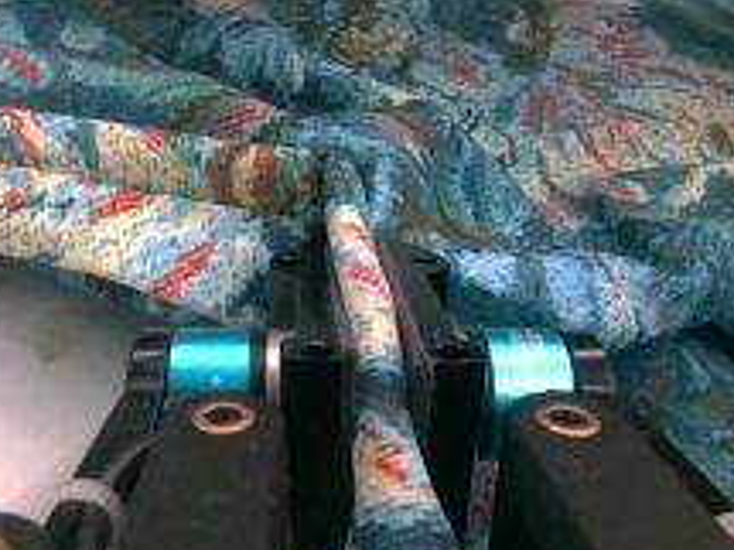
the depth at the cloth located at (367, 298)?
0.095 m
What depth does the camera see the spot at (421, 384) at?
0.085 m
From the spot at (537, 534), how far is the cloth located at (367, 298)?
0.037 m
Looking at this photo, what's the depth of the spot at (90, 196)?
0.121 m
